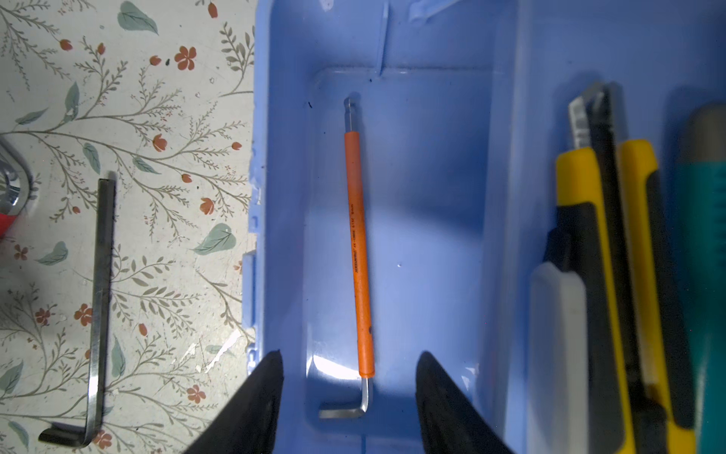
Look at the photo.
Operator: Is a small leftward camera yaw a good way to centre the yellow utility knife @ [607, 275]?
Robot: no
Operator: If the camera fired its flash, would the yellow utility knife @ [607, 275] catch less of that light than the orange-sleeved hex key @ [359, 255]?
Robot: no
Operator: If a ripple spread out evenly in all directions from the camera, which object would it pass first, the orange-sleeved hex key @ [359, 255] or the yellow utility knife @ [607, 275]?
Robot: the yellow utility knife
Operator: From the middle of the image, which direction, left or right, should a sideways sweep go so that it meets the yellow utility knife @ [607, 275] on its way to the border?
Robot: right
